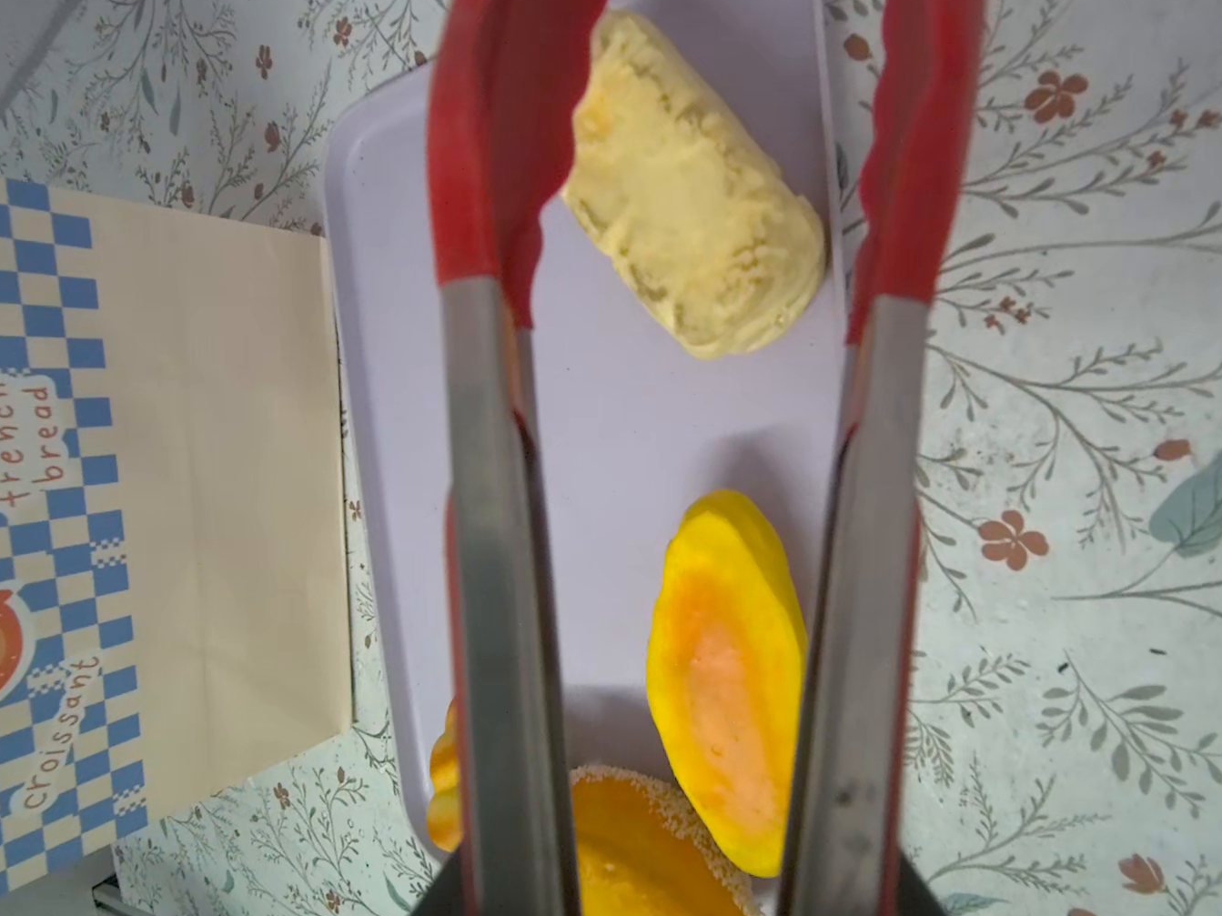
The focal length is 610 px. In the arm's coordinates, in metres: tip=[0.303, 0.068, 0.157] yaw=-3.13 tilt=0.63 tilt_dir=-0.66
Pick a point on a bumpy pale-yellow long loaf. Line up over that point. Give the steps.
Bumpy pale-yellow long loaf: at (681, 198)
Going straight down, the gripper lands at: (870, 573)
Offset right in the picture ≈ -0.048 m
Offset up in the picture ≈ 0.117 m
Picture right, in the arm's axes = (cos(yaw), sin(yaw)) = (cos(-3.13), sin(-3.13)) = (-1.000, -0.012)
Picture up, in the arm's axes = (-sin(yaw), cos(yaw)) = (0.012, -1.000)
Move = offset right × picture right + offset up × picture up = -0.048 × (-1.000, -0.012) + 0.117 × (0.012, -1.000) = (0.049, -0.116) m
Goal = tip + move = (0.303, 0.068) + (0.049, -0.116) = (0.352, -0.048) m
Distance to move = √(0.049² + (-0.116)²) = 0.126 m
Already lined up (within 0.02 m)? 0.126 ≥ 0.02, so no
